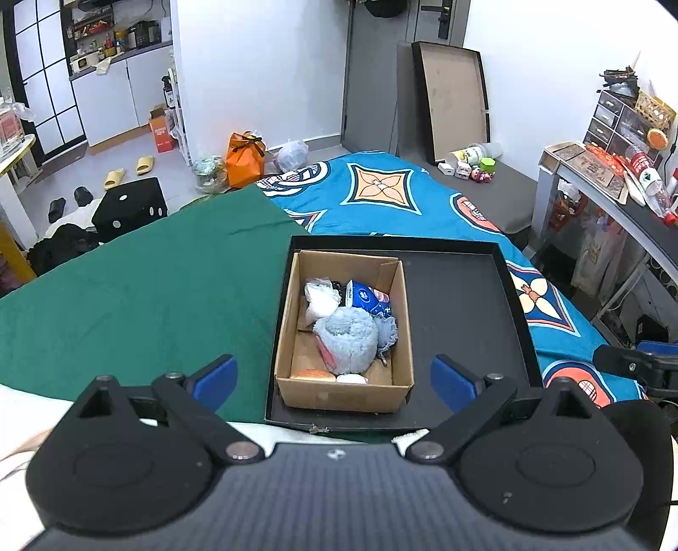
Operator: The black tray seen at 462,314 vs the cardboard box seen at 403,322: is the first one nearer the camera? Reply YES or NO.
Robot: NO
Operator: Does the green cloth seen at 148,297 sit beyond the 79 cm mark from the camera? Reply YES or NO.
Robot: NO
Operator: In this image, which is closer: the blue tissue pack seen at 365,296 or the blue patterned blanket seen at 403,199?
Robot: the blue tissue pack
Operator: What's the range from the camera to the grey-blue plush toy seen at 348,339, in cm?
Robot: 38.9 cm
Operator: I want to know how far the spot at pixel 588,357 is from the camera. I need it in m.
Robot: 0.428 m
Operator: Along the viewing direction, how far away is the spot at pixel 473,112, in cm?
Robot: 95.2 cm
